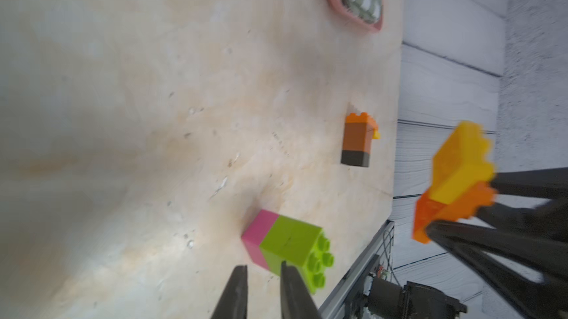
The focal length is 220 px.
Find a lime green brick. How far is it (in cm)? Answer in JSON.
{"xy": [296, 243], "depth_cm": 15.7}
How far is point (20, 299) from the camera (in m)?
0.085
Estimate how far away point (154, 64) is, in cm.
11.8
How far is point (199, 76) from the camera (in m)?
0.139
